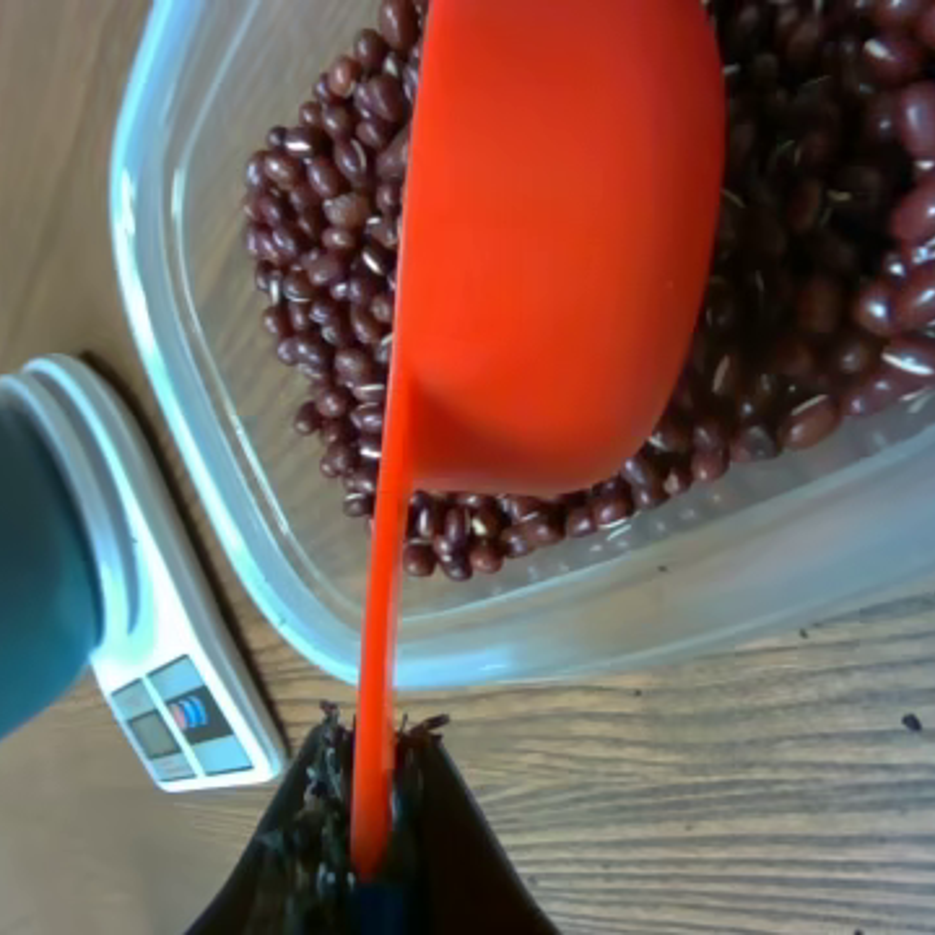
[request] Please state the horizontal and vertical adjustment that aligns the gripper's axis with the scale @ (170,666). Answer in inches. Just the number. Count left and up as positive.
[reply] 3.9, -6.4
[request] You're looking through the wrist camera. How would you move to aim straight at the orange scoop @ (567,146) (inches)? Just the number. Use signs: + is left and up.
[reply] -0.7, 2.6
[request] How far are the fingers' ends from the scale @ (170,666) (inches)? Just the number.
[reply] 11.6
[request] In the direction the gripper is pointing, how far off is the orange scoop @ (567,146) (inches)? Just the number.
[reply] 0.8
